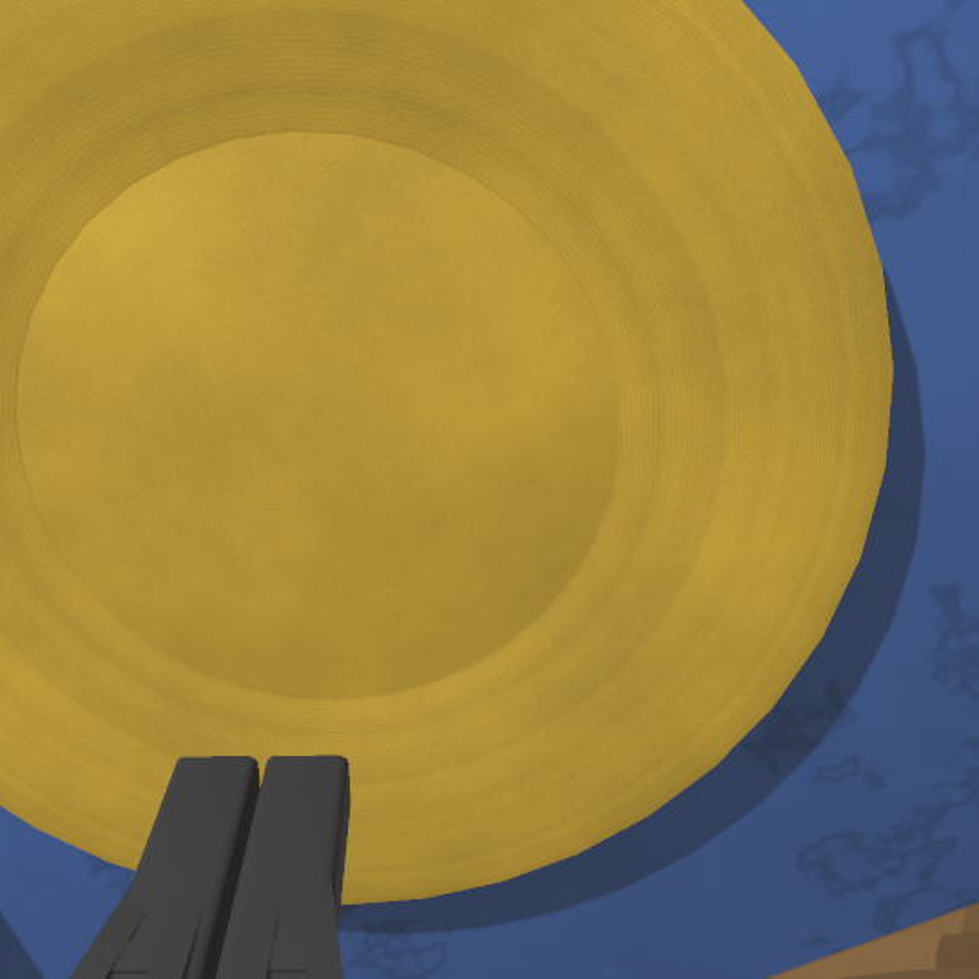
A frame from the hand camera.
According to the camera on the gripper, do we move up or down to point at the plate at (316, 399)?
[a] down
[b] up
b
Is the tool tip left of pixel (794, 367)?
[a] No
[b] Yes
b
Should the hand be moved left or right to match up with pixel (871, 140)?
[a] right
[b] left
a
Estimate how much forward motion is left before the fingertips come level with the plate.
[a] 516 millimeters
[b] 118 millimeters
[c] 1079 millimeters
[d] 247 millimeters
b
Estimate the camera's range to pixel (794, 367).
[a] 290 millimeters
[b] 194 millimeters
b
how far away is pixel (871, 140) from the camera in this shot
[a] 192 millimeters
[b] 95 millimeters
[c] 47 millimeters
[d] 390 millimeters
a
